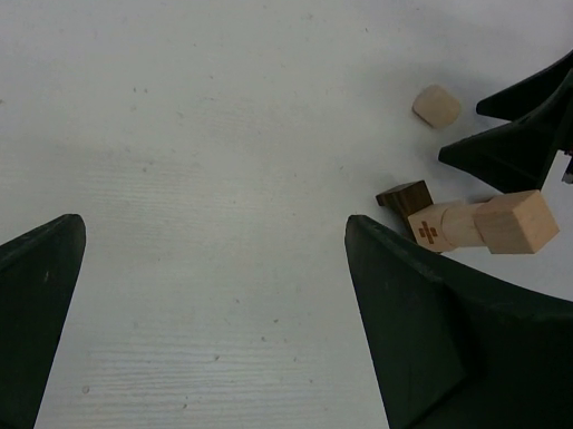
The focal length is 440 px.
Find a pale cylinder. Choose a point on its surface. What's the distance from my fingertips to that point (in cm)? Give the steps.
Where the fingertips would meet: at (210, 245), depth ≈ 14.8 cm
Pale cylinder: at (462, 232), depth ≈ 29.7 cm
Forward = object depth − fingertip depth = 29.7 − 14.8 = 14.9 cm
Right of the fingertips ≈ 16.5 cm
Down from the fingertips ≈ 1.6 cm
Distance = √(forward² + right² + down²) = √(14.9² + 16.5² + 1.6²) = 22.3 cm
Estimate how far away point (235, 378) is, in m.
0.298
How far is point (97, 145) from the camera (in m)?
0.295
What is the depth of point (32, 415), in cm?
11.6
